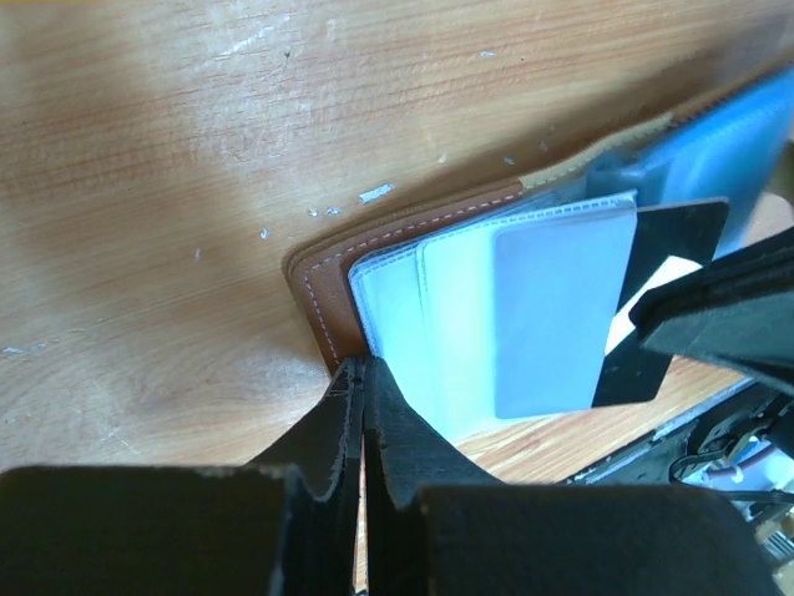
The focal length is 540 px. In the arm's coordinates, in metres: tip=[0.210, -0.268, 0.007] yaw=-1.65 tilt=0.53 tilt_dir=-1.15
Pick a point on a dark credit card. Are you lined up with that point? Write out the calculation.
Dark credit card: pixel (677, 235)
Where the gripper would land: (355, 355)
Error right in the image ≈ 0.075 m
Error up in the image ≈ 0.037 m
Image right, in the arm's axes = (cos(yaw), sin(yaw)) = (cos(-1.65), sin(-1.65)) = (-0.079, -0.997)
Image up, in the arm's axes = (-sin(yaw), cos(yaw)) = (0.997, -0.079)
Move = error right * image right + error up * image up = 0.075 * (-0.079, -0.997) + 0.037 * (0.997, -0.079) = (0.031, -0.078) m
New position = tip + move = (0.210, -0.268) + (0.031, -0.078) = (0.241, -0.346) m
Distance to move = sqrt(0.031^2 + (-0.078)^2) = 0.084 m
Lined up (within 0.02 m)? 0.084 >= 0.02, so no
